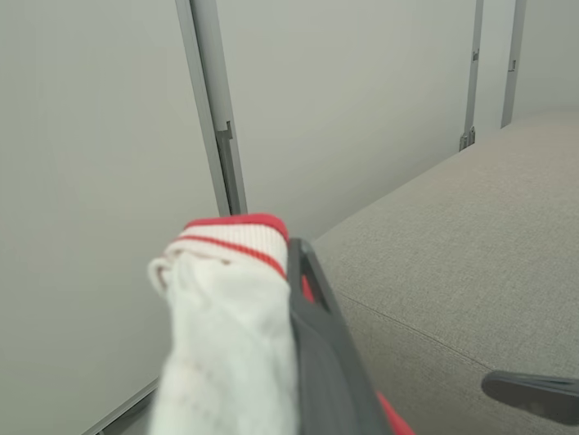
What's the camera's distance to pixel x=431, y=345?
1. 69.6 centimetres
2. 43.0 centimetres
2. 43.0 centimetres
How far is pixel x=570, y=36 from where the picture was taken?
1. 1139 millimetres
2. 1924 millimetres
1. 1139 millimetres
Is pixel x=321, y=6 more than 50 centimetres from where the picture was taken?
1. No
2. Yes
2. Yes
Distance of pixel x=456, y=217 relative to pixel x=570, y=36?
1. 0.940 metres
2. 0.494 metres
1. 0.940 metres
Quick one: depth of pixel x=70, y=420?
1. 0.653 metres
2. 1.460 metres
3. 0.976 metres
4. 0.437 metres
1. 0.653 metres
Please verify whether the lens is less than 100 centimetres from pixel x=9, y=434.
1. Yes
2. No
1. Yes
